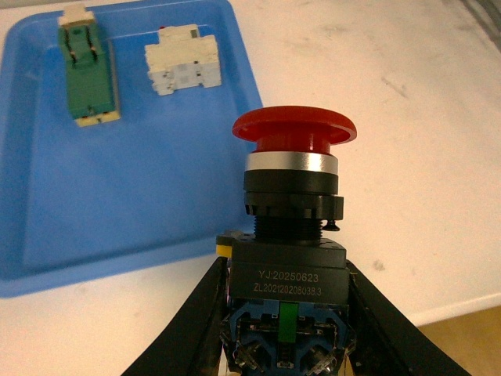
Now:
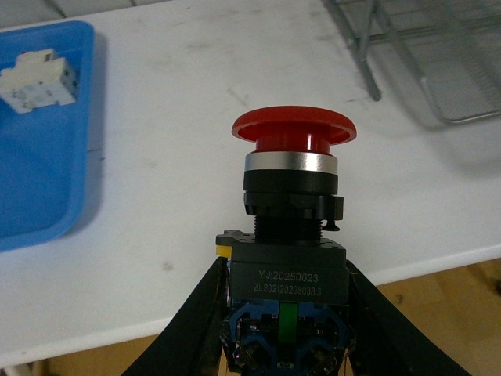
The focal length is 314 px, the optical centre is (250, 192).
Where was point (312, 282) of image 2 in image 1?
on the gripper
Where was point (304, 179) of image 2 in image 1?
moved
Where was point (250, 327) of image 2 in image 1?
moved
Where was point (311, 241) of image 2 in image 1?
on the gripper
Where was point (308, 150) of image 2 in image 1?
moved
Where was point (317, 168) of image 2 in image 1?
moved
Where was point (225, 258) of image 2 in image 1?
on the gripper
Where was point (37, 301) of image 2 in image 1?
out of view
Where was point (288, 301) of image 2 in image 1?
moved
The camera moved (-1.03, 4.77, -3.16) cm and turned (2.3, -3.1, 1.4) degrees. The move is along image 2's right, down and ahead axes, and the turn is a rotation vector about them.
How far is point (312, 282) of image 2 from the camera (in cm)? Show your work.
In image 1: it moves with the camera, so can't triangulate
Estimated depth ≈ 7.8 cm
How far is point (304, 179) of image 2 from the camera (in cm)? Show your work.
In image 1: it moved, so can't triangulate
Estimated depth ≈ 8.1 cm
